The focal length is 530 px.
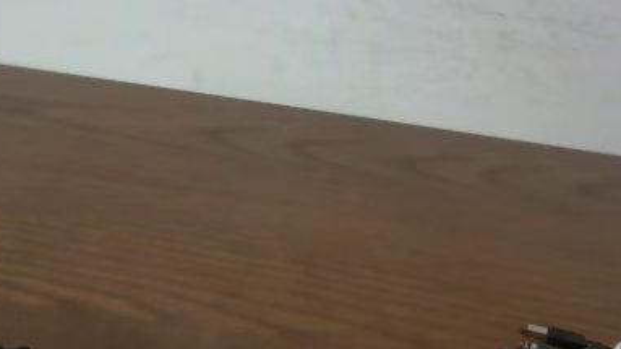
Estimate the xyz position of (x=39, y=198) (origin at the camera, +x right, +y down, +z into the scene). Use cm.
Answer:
(-20.5, 1.8, 38.1)

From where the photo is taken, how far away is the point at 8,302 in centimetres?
29.3

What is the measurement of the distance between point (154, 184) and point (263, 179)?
9.5cm

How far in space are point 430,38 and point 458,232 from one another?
23.9 cm

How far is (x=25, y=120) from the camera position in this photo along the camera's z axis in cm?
47.3

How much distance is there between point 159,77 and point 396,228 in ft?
1.050

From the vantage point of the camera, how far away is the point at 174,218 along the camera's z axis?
0.393 metres

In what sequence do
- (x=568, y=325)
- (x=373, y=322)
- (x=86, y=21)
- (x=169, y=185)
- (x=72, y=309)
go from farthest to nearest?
1. (x=86, y=21)
2. (x=169, y=185)
3. (x=568, y=325)
4. (x=373, y=322)
5. (x=72, y=309)

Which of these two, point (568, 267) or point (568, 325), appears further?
point (568, 267)

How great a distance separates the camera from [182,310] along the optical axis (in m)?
0.317

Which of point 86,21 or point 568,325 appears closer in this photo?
point 568,325

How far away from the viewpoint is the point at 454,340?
345 millimetres

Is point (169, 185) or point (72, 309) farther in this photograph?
point (169, 185)

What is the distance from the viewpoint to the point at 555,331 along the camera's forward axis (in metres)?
0.354

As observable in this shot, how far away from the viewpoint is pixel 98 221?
37.3 centimetres

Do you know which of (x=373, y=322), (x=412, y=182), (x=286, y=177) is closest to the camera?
(x=373, y=322)

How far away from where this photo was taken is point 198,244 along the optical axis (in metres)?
0.374

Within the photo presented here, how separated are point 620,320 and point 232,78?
0.427 metres

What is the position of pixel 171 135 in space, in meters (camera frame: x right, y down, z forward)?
(-0.136, -0.038, 0.502)

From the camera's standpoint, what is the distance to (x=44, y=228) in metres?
0.354

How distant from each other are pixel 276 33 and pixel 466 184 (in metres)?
0.252

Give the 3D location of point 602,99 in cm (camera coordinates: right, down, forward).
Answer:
(33.7, -8.6, 64.3)

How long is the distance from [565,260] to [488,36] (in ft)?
0.863
